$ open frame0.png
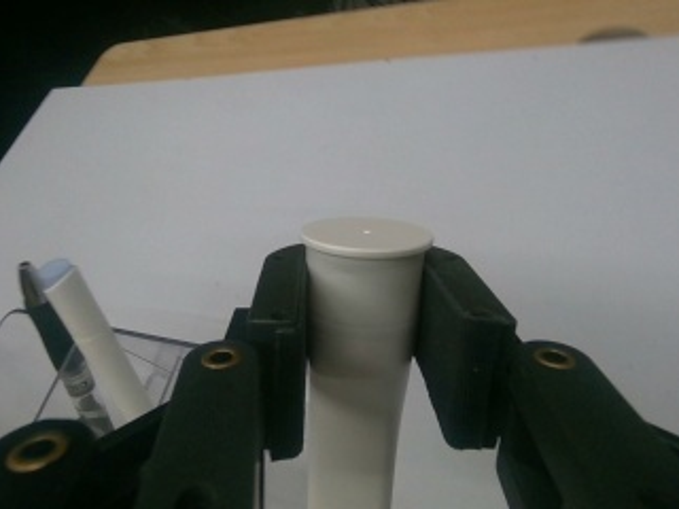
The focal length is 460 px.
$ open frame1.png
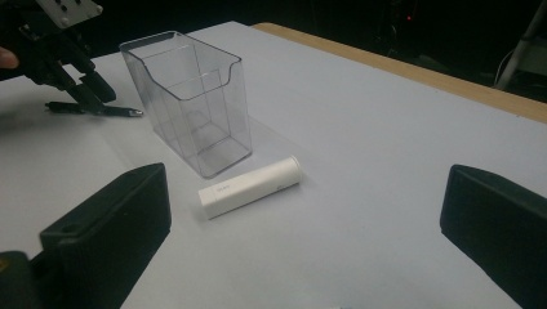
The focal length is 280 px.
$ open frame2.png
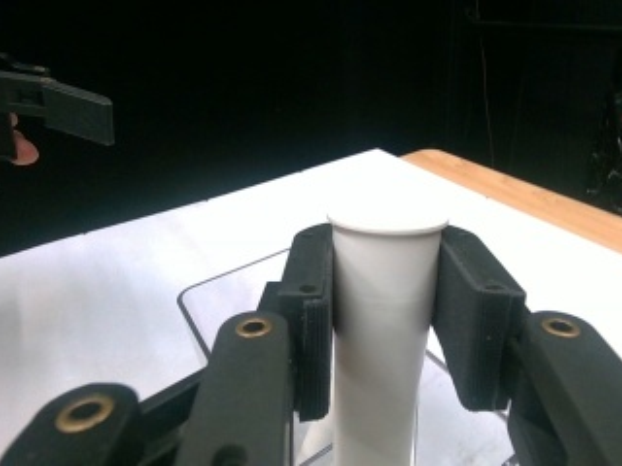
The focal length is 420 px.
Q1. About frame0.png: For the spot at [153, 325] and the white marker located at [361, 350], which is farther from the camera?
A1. The spot at [153, 325]

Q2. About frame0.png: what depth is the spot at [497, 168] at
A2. 28.3 cm

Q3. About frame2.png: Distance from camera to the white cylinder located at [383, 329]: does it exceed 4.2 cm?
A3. Yes

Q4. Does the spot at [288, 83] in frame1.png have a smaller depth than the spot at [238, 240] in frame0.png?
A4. No

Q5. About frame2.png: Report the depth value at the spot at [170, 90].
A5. 78.7 cm

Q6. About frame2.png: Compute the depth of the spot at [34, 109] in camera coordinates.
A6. 24.0 cm

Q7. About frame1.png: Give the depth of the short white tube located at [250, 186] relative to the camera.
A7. 23.5 cm

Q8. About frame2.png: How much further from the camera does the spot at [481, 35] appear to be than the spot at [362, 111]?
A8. 18.0 cm

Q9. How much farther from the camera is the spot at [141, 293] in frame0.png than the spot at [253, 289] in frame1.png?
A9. 12.9 cm

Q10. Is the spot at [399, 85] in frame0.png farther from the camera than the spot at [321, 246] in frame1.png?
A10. Yes

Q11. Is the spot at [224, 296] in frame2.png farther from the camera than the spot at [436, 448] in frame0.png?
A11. No

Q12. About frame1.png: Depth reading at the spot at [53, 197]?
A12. 25.8 cm

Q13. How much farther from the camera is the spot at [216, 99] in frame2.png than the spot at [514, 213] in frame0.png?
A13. 57.5 cm

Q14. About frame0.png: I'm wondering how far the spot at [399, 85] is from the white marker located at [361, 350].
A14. 29.7 cm

